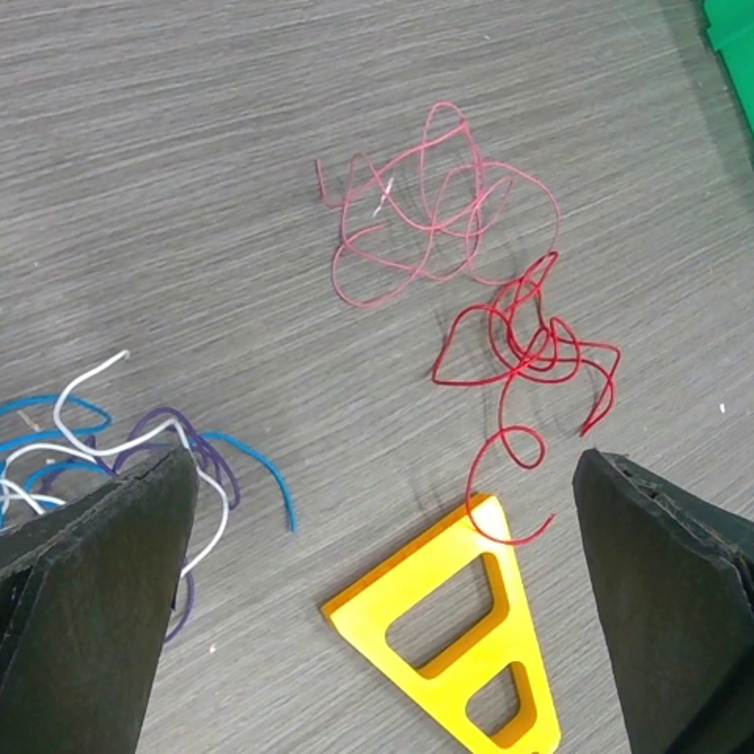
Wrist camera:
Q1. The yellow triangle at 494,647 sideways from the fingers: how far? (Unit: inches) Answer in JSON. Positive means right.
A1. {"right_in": 1.7}

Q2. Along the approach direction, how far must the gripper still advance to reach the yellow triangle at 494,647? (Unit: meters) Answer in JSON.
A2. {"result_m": 0.026}

